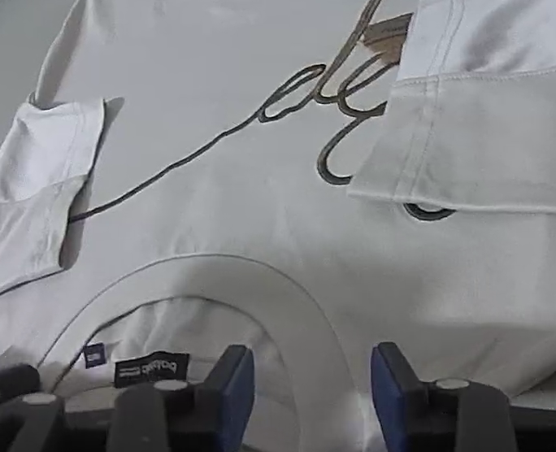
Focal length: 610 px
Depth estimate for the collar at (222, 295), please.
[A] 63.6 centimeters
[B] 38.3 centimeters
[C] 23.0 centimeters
[C] 23.0 centimeters

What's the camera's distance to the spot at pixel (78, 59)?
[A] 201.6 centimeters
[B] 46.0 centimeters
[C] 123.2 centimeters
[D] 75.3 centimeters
[B] 46.0 centimeters

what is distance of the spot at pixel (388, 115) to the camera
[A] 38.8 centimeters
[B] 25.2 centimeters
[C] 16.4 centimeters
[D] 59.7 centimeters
[B] 25.2 centimeters

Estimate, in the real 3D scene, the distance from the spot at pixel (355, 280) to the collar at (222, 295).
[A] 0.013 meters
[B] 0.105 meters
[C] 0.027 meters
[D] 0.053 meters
[D] 0.053 meters

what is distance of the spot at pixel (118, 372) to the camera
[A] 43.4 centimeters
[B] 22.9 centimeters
[B] 22.9 centimeters

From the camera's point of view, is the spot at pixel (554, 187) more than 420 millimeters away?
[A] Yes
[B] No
[B] No

